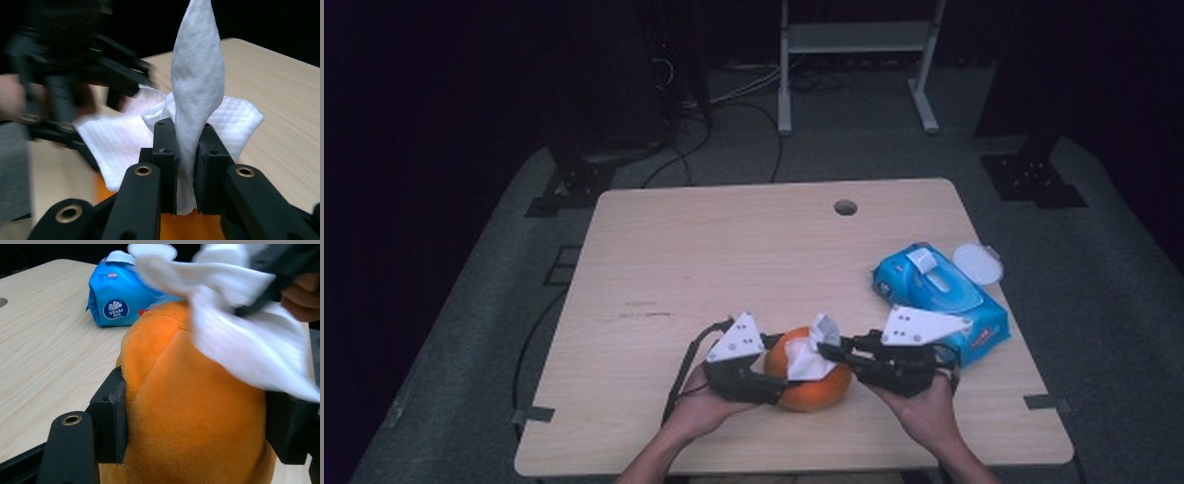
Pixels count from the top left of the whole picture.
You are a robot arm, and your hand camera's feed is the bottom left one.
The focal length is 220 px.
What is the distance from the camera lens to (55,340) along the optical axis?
0.314 meters

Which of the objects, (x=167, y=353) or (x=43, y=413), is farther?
(x=43, y=413)

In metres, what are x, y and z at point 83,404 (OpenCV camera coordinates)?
(-0.079, 0.042, 0.232)

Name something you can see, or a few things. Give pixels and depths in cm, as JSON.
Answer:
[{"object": "toy", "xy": [187, 409], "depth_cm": 7.8}]

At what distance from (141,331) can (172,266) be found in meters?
0.030

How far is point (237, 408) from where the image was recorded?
0.254 ft

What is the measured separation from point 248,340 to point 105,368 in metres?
0.223

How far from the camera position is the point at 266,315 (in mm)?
90

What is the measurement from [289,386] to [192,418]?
0.035 meters

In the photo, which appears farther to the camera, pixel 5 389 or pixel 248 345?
pixel 5 389

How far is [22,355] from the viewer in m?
0.290

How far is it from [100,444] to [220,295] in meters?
0.074

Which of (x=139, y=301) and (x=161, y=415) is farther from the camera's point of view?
(x=139, y=301)

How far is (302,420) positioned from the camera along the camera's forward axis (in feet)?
0.222

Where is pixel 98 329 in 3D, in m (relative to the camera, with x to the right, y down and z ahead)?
(-0.092, -0.052, 0.334)

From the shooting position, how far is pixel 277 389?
7.2 cm

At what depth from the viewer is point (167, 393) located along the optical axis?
3.16 inches

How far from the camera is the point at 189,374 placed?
0.261 feet
